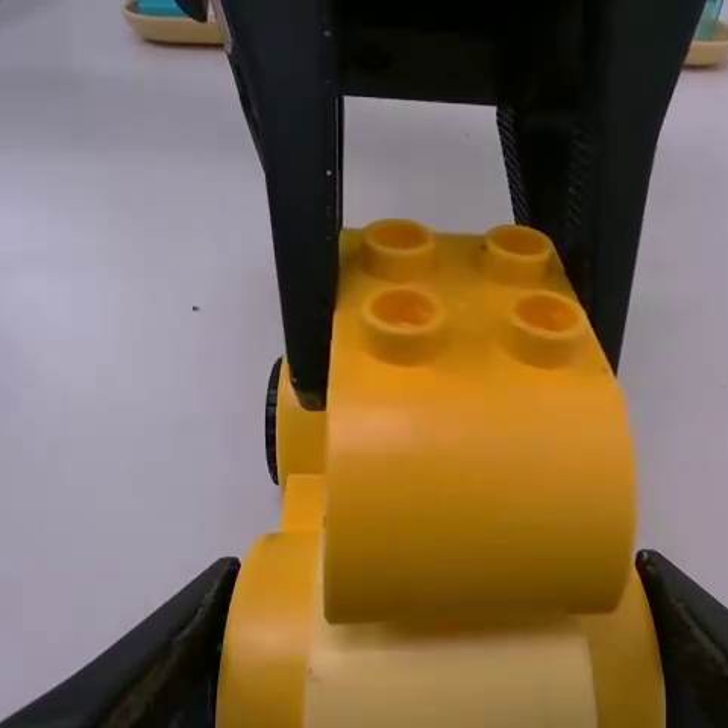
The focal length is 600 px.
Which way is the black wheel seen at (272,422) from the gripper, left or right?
left
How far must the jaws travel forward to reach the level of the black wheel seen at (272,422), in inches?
approximately 0.9 inches
